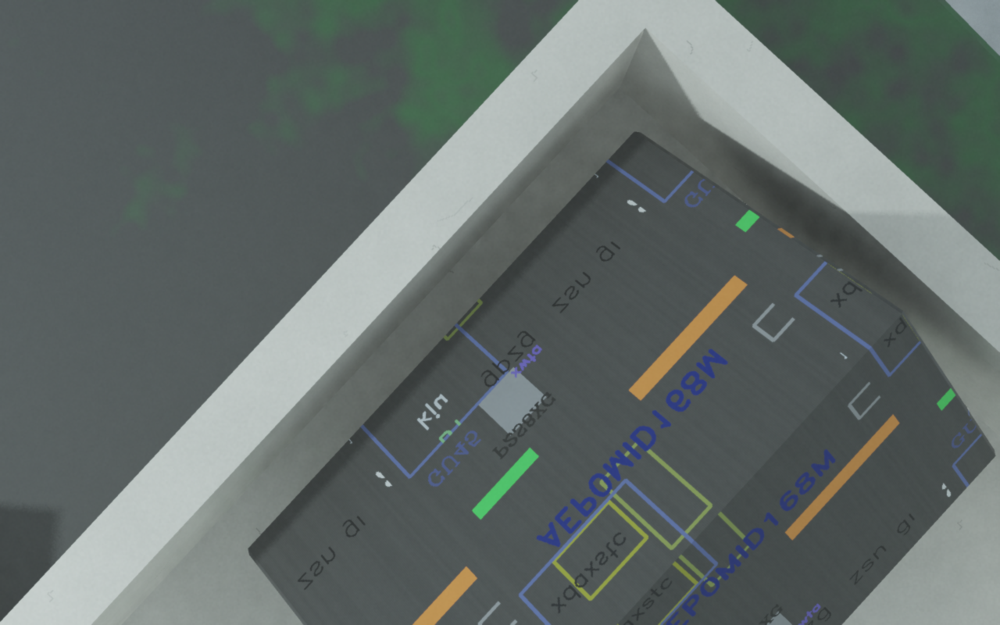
What's the z-distance of the surface at [455, 437] from the camera?
(A) 35.2 cm
(B) 17.7 cm
(C) 70.0 cm
(D) 139.2 cm
A
In this image, which is closer: the surface at [532, 290] or the surface at [633, 604]?
(A) the surface at [532, 290]
(B) the surface at [633, 604]
B
Of the surface at [914, 347] and the surface at [907, 76], which sits deeper in the scene?
(A) the surface at [914, 347]
(B) the surface at [907, 76]
B
I'm wondering how far the surface at [943, 91] is from the surface at [532, 290].
(A) 32.6 cm
(B) 20.3 cm
(C) 52.2 cm
(D) 12.7 cm
D
How far back from the lens is the surface at [951, 222]?
(A) 34.3 cm
(B) 62.3 cm
A
the depth at the surface at [943, 91]?
(A) 14.2 cm
(B) 72.0 cm
(C) 24.4 cm
(D) 41.9 cm
D
